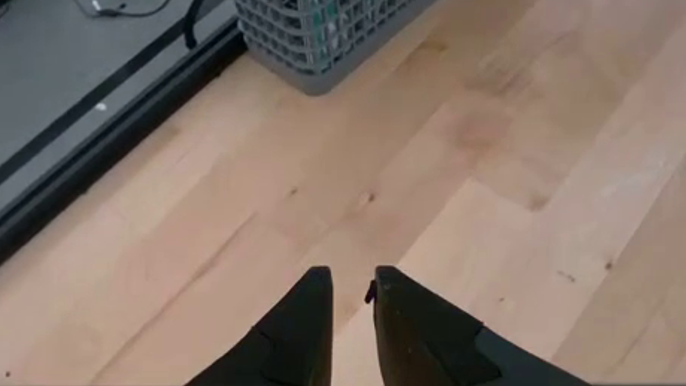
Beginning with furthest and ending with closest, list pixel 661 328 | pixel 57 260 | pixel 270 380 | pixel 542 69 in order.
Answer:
pixel 542 69 > pixel 57 260 > pixel 661 328 > pixel 270 380

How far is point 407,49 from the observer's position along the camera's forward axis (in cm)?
37.3

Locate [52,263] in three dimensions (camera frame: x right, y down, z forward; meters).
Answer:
(-0.192, 0.046, 0.305)

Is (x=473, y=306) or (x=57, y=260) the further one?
(x=57, y=260)

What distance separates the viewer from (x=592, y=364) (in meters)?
0.244

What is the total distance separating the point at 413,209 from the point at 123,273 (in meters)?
0.187

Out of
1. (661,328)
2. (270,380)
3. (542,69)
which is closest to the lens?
(270,380)

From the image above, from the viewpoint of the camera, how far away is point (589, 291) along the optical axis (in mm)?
264

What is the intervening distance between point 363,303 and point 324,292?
0.188 m

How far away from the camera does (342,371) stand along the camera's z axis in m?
0.253

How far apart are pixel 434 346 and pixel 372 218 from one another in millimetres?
231

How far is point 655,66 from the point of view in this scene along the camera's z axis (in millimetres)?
340

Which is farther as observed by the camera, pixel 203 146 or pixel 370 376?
pixel 203 146

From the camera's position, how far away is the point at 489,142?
0.320 m

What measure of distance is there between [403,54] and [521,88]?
0.088m

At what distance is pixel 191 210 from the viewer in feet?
1.038

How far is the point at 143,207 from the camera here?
321 mm

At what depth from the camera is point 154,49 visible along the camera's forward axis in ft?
5.349

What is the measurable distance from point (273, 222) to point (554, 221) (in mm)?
167

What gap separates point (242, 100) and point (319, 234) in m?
0.132

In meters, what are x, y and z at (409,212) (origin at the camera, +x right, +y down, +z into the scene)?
(0.040, 0.012, 0.299)

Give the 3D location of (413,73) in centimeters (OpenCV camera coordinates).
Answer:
(5.1, -8.7, 35.9)
